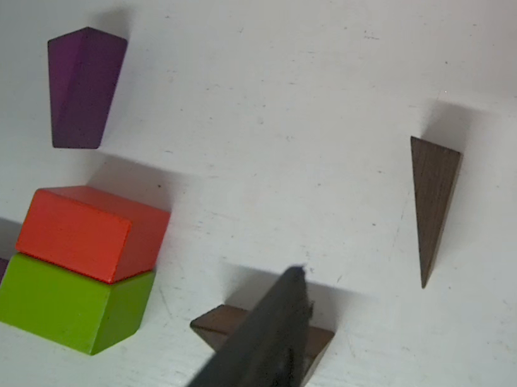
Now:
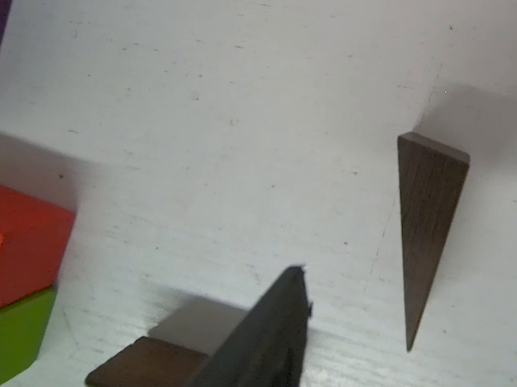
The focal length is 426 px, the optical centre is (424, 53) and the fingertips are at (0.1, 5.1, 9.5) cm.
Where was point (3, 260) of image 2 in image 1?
[128, 241]
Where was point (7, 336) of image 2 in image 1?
[126, 302]
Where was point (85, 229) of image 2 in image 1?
[177, 224]
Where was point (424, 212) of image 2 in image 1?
[429, 198]
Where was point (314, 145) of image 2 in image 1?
[348, 153]
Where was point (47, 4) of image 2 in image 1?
[149, 58]
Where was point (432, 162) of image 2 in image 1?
[434, 154]
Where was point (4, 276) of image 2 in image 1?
[127, 254]
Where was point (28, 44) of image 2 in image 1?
[135, 89]
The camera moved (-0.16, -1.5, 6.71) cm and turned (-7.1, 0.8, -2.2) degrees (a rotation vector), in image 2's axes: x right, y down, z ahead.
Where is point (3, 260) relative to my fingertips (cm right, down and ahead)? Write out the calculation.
Match in image 1: (128, 241)
Lens distortion: small
Without the rotation = (128, 241) rotated by (7.1, -0.8, 2.2) degrees = (126, 171)
Disparity in x = 126 - 3 = 123 px
Pixels from centre = 126 - 424 = -298 px
Depth = (focal length · move right - pixels from centre · move ahead) / disparity = (426 · (-0.16) - (-298) · 6.71) / 123 = (-68.16 - (-1999.58)) / 123 = 1931.42 / 123 = 15.7 cm
Right of the camera ≈ -15.6 cm
Down from the camera ≈ 7.2 cm
Offset = (right, down, depth) - fingertips = (-15.6, 7.2, 15.7) - (0.1, 5.1, 9.5) = (-15.7, 2.1, 6.2) cm
Between the fingers? no
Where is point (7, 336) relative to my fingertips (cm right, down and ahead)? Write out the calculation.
Match in image 1: (126, 302)
Lens distortion: small
Without the rotation = (126, 302) rotated by (7.1, -0.8, 2.2) degrees = (127, 227)
Disparity in x = 127 - 7 = 120 px
Pixels from centre = 127 - 424 = -297 px
Depth = (focal length · move right - pixels from centre · move ahead) / disparity = (426 · (-0.16) - (-297) · 6.71) / 120 = (-68.16 - (-1992.87)) / 120 = 1924.71 / 120 = 16.0 cm
Right of the camera ≈ -15.8 cm
Down from the camera ≈ 10.0 cm
Offset = (right, down, depth) - fingertips = (-15.8, 10.0, 16.0) - (0.1, 5.1, 9.5) = (-15.9, 4.9, 6.5) cm
Between the fingers? no
